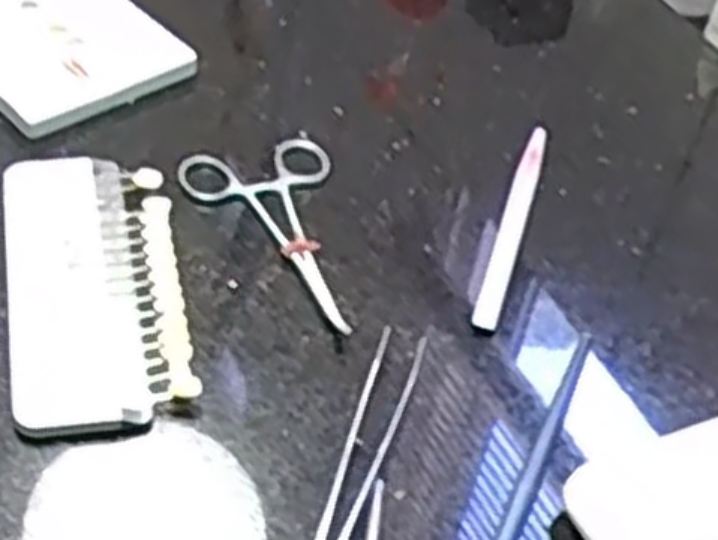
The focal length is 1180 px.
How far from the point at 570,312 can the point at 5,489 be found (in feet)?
0.763

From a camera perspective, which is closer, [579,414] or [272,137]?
[579,414]

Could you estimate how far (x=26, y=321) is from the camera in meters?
0.436

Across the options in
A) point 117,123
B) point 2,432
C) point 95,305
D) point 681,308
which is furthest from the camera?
point 117,123

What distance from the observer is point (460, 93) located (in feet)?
1.941

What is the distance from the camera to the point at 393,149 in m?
0.553

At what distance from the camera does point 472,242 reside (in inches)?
20.06

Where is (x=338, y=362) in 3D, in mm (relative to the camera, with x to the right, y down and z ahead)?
(-8, 35, 451)

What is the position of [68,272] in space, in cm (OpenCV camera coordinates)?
(-11.5, 0.1, 45.7)

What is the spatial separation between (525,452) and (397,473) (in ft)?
0.160

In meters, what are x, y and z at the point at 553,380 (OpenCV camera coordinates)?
(0.075, 0.043, 0.460)

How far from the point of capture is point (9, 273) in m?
0.450

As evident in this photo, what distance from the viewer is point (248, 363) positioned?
1.453 feet

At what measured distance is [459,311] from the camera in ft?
1.563

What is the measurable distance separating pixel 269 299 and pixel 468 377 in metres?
0.085

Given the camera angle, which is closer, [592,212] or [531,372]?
[531,372]

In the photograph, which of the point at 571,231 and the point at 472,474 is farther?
the point at 571,231

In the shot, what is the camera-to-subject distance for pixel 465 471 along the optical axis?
42.0 centimetres

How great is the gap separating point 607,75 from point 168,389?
30.6cm

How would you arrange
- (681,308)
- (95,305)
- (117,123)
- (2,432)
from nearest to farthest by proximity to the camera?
(2,432) < (95,305) < (681,308) < (117,123)

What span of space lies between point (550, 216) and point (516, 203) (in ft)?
0.053

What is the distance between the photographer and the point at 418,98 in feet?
1.911
